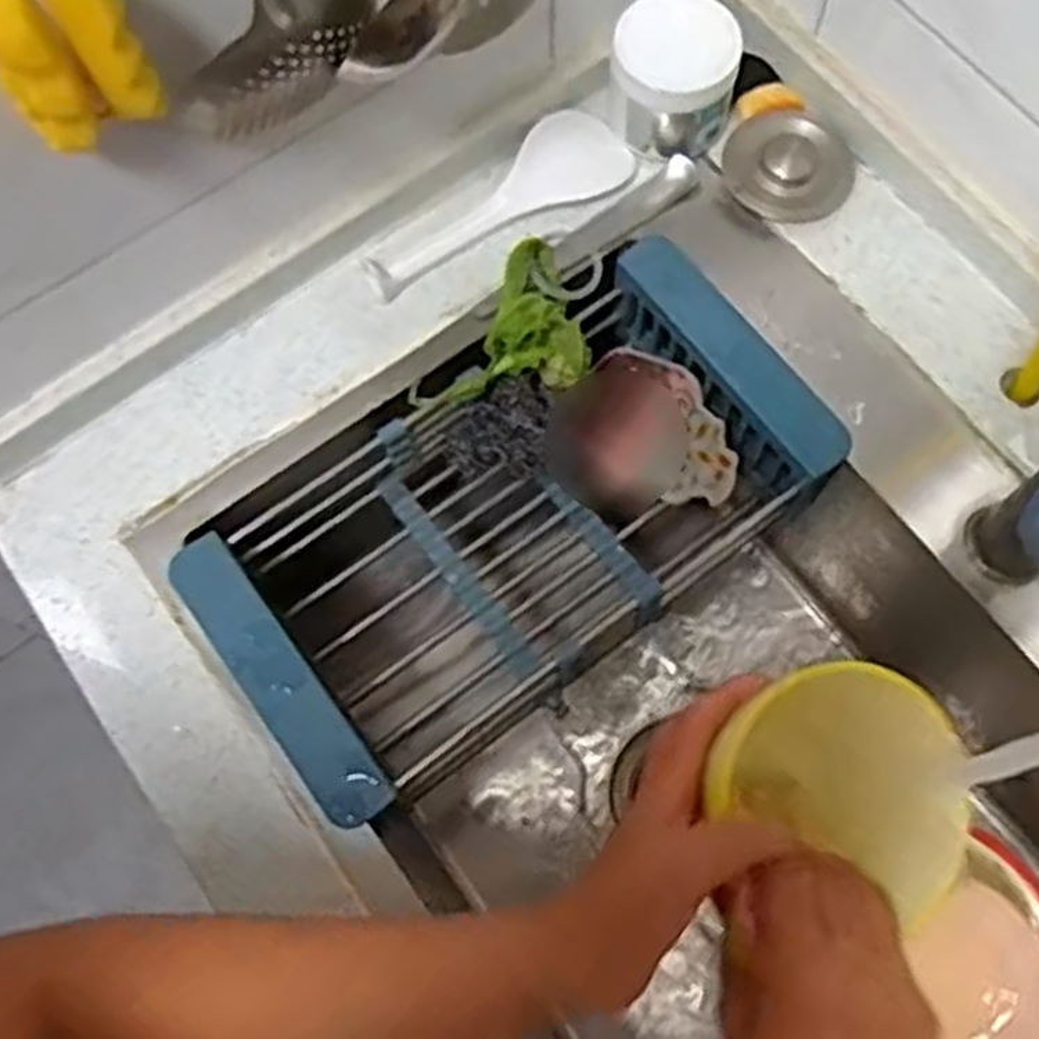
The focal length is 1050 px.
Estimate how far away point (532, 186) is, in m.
0.679
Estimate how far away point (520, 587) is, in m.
0.629
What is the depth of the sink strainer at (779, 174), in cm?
69.1
